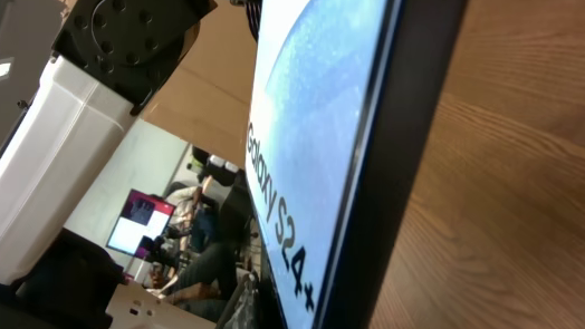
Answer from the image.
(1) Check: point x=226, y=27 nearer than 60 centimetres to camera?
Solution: no
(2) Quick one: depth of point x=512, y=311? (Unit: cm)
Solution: 36.8
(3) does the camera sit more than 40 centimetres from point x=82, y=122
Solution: no
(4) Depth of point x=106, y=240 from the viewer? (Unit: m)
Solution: 2.661
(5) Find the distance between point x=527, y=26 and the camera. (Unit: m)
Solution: 0.521
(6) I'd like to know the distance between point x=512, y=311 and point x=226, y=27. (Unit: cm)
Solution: 70.7
